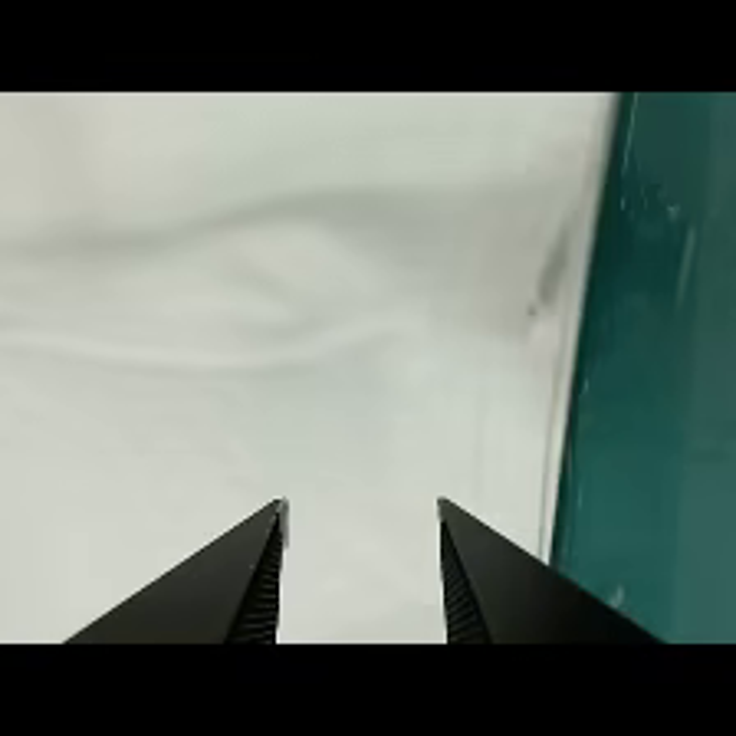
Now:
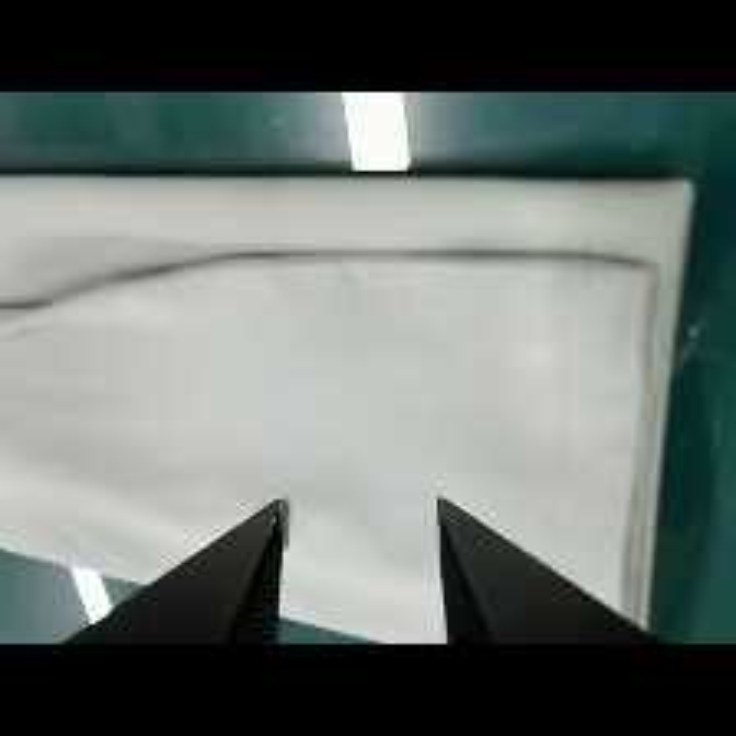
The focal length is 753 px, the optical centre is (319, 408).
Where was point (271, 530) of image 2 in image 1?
on the gripper
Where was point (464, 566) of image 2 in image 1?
on the gripper
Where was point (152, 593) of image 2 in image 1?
on the gripper
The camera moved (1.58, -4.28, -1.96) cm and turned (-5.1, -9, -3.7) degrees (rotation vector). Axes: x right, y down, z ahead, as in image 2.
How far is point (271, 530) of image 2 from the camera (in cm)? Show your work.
In image 1: it moves with the camera, so can't triangulate
Estimated depth ≈ 14.9 cm
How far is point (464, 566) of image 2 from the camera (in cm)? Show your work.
In image 1: it moves with the camera, so can't triangulate
Estimated depth ≈ 14.2 cm
